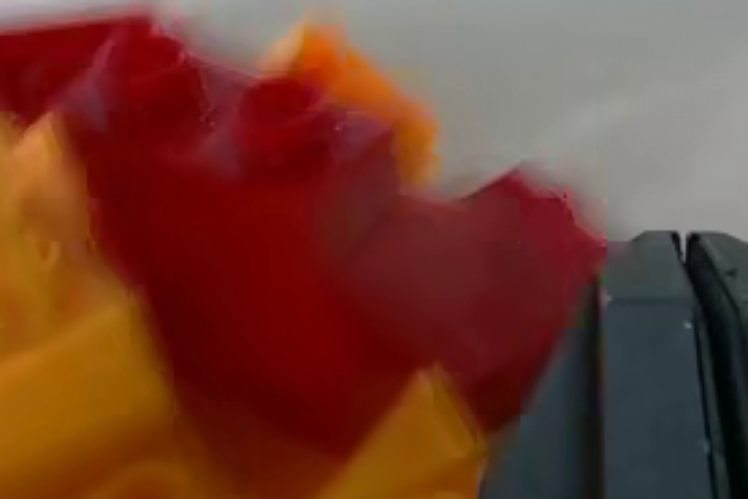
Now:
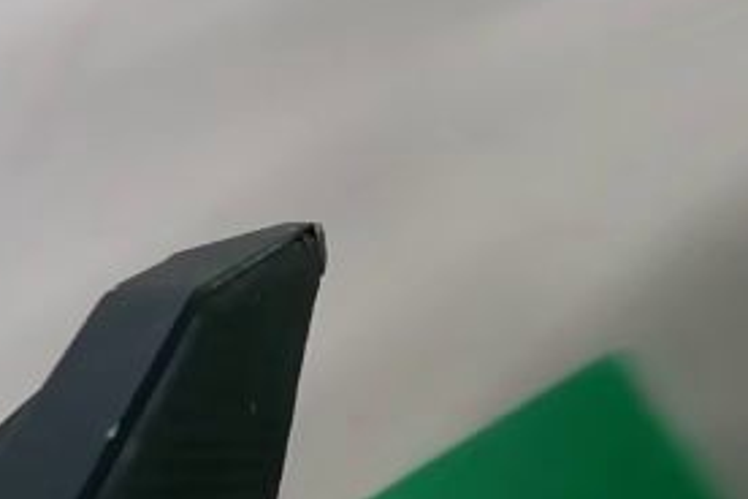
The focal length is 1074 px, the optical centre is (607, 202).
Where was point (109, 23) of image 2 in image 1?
out of view
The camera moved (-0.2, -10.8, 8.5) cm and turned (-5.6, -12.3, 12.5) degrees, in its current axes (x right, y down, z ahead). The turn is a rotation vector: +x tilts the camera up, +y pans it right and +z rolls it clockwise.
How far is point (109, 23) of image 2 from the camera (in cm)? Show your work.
Same point in image 1: out of view, so can't triangulate
Depth: about 28.5 cm
